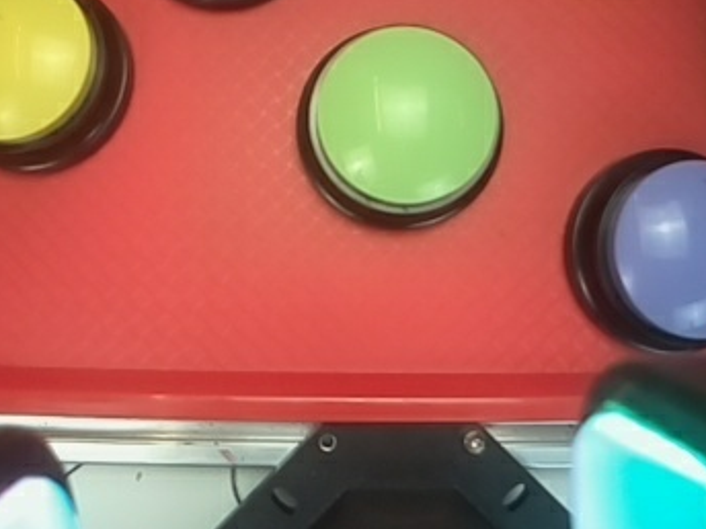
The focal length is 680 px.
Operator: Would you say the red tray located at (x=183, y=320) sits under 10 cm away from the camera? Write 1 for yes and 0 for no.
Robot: 0
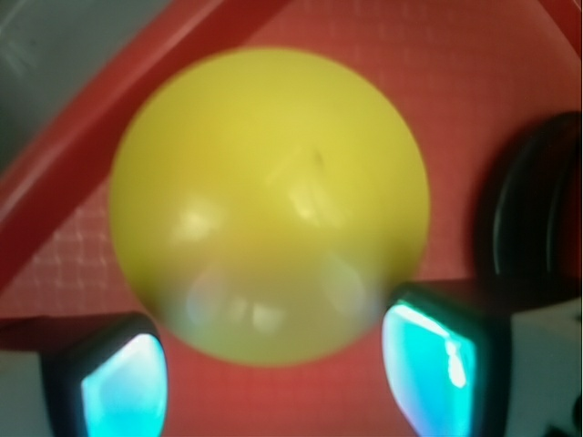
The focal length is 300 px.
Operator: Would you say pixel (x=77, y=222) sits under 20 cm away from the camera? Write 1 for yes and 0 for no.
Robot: 1
